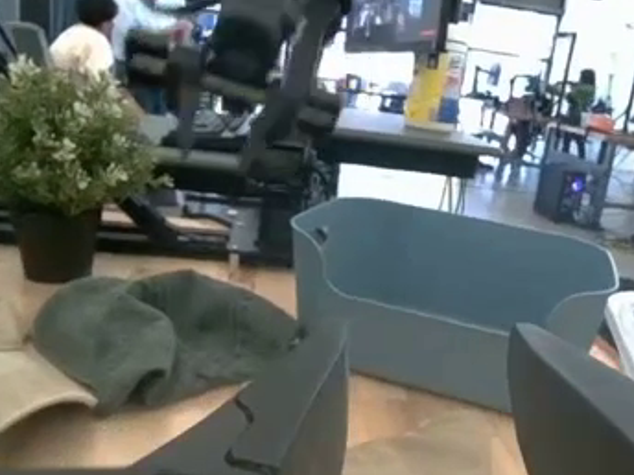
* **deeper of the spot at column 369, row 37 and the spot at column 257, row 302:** the spot at column 369, row 37
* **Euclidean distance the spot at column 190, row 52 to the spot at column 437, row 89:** 76.4 cm
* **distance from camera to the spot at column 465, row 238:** 62.1 cm
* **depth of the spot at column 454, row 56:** 116.1 cm
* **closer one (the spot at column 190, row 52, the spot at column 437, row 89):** the spot at column 190, row 52
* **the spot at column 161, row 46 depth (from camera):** 50.2 cm
